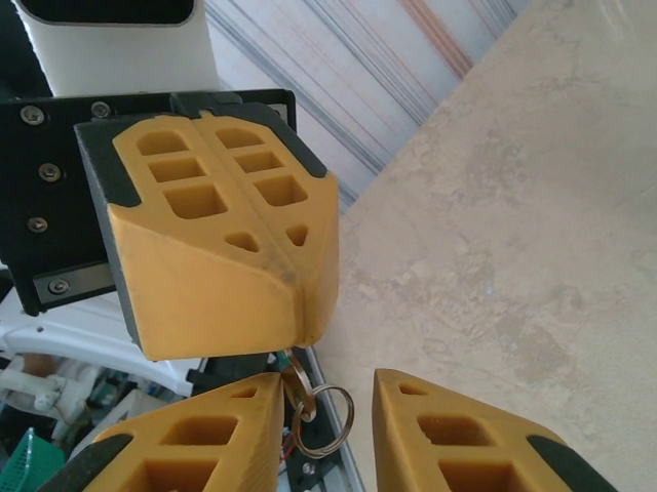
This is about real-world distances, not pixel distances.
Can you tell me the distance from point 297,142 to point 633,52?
0.480 m

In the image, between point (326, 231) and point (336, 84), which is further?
point (336, 84)

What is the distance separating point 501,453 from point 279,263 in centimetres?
4.6

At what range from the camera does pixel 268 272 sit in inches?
2.77

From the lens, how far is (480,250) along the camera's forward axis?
0.425m

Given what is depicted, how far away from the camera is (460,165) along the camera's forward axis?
527 millimetres

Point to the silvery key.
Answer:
[295, 376]

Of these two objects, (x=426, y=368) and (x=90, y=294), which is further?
(x=426, y=368)

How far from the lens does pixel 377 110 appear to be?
698 mm

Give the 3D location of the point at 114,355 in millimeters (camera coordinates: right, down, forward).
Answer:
(-206, 109, 391)

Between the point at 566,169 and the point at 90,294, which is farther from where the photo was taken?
the point at 566,169

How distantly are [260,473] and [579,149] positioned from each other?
0.446 metres

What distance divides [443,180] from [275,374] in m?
0.491

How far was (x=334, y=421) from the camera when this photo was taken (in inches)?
17.63

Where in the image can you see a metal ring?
(326, 418)

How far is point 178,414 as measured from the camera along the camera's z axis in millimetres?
72

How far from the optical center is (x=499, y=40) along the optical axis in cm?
62.5

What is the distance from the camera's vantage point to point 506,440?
0.063m

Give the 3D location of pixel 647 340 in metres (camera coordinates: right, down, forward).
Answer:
(0.219, 0.066, 0.273)
